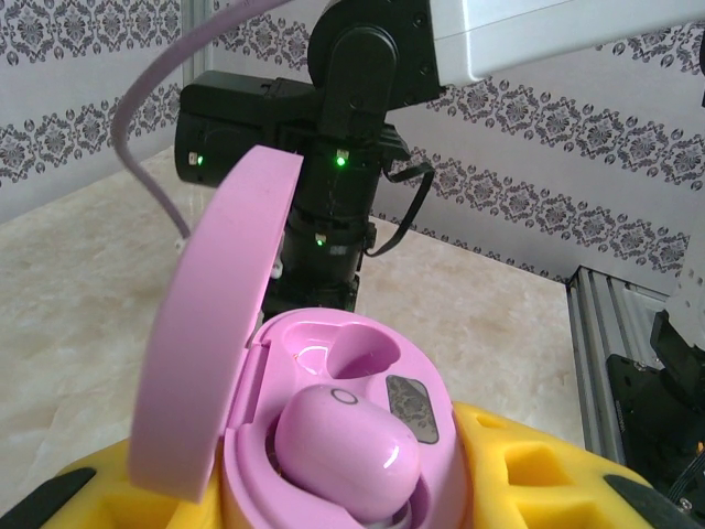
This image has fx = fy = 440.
Query: What's the minimum gripper opening that fits around the pink earbud?
Result: 1.5 cm
Query: how long the pink earbud in real life
Result: around 2.2 cm
